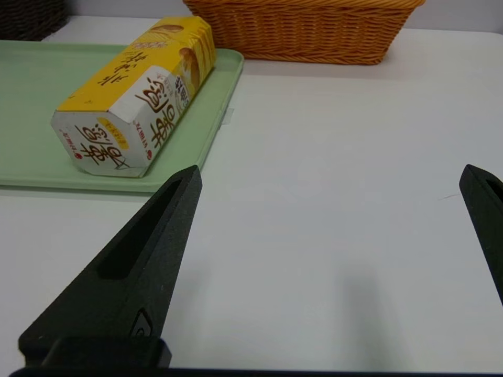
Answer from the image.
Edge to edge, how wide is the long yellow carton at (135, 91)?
The physical width of the long yellow carton at (135, 91) comes out to 7.6 cm.

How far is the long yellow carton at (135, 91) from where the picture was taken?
In this image, the depth of the long yellow carton at (135, 91) is roughly 25.5 cm.

